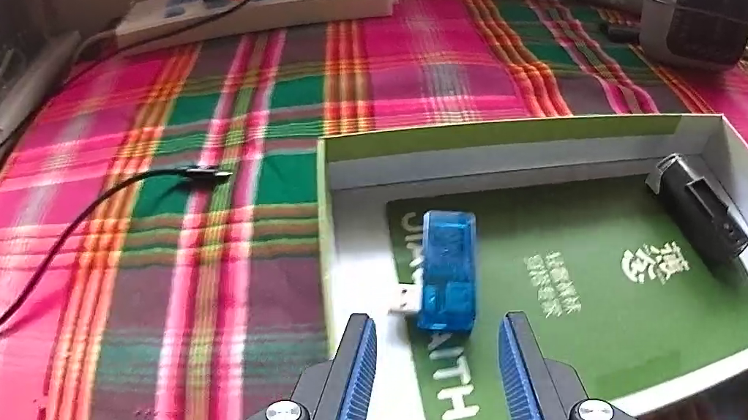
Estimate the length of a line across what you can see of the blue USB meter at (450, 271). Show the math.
True span: about 2.2 cm
Edge pixels: (422, 269), (476, 273)
Span in pixels = sqrt((476 - 422)^2 + (273 - 269)^2) = 54 px
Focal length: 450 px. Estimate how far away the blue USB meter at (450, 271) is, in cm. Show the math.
Distance = focal length * true span / span in pixels = 450 * 2.2 / 54 = 18.3 cm
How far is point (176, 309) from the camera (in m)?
0.176
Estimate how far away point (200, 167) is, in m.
0.227
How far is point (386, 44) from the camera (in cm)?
33.4
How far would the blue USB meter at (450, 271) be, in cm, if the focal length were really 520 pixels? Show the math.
Distance = focal length * true span / span in pixels = 520 * 2.2 / 54 = 21.2 cm
